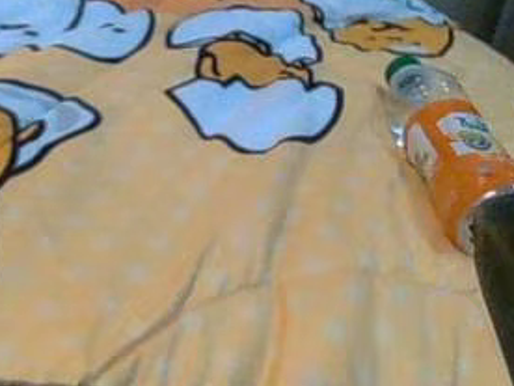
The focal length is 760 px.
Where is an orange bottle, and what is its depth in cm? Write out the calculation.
Pixel: (455, 151)
Edges: (416, 168), (481, 118)
Apparent size = √((481 - 416)² + (168 - 118)²) = 82 px
Physical size ≈ 5.1 cm
Distance = focal length × physical size / apparent size = 760 × 5.1 / 82 = 47.3 cm
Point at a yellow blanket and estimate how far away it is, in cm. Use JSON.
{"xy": [235, 385], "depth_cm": 32.3}
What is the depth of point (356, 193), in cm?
44.3
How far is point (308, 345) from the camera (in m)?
0.343
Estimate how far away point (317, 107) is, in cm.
53.3
